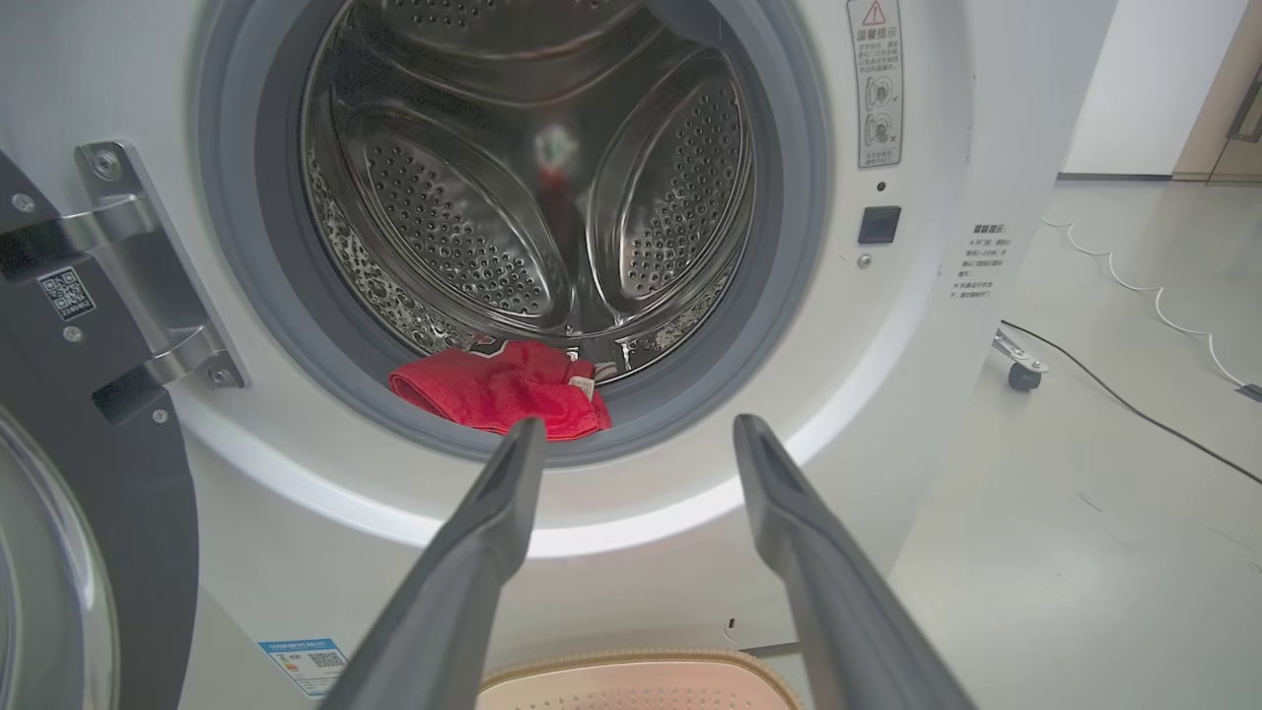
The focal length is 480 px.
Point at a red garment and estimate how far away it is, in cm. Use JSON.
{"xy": [493, 386], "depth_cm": 33.8}
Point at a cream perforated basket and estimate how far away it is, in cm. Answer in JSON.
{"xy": [646, 678], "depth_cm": 35.7}
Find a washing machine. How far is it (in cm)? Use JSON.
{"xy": [707, 190], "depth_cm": 54.8}
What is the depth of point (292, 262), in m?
0.251
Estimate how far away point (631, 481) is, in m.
0.343
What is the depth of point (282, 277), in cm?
24.4
